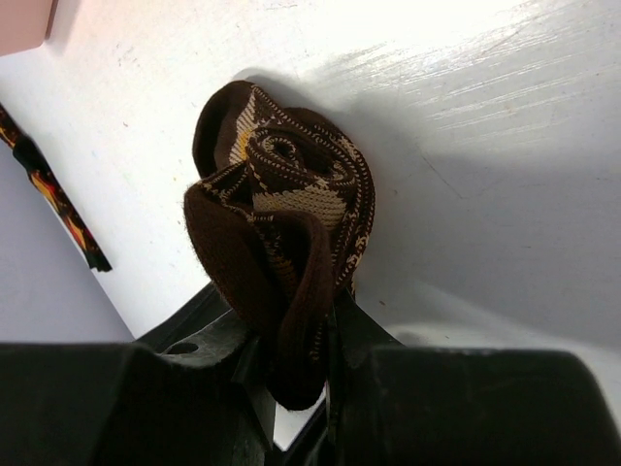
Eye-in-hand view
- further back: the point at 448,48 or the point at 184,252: point at 184,252
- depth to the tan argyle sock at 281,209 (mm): 110
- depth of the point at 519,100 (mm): 93
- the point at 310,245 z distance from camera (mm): 102
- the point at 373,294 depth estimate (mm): 169
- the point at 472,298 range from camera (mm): 132
